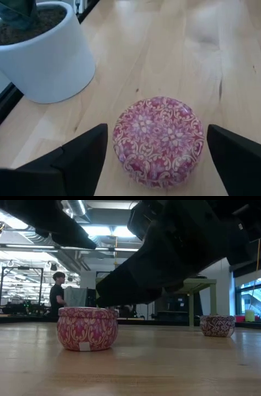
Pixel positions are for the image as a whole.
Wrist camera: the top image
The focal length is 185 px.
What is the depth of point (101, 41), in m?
0.283
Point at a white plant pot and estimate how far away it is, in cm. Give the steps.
Location: (42, 54)
Opposite edges: (1, 71), (84, 37)
Size in pixels = √((84 − 1)² + (71 − 37)²) = 90 px
Actual size ≈ 8.9 cm
Distance = focal length × actual size / size in pixels = 185 × 8.9 / 90 = 18.3 cm
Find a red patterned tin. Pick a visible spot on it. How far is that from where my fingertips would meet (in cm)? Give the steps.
Where the fingertips would meet: pixel (160, 132), depth ≈ 10.9 cm
Red patterned tin: pixel (158, 139), depth ≈ 10.8 cm
Forward = object depth − fingertip depth = 10.8 − 10.9 = -0.1 cm
Right of the fingertips ≈ -0.1 cm
Down from the fingertips ≈ 0.4 cm
Distance = √(forward² + right² + down²) = √((-0.1)² + (-0.1)² + 0.4²) = 0.4 cm
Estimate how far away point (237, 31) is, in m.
0.252
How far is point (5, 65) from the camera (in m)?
0.171
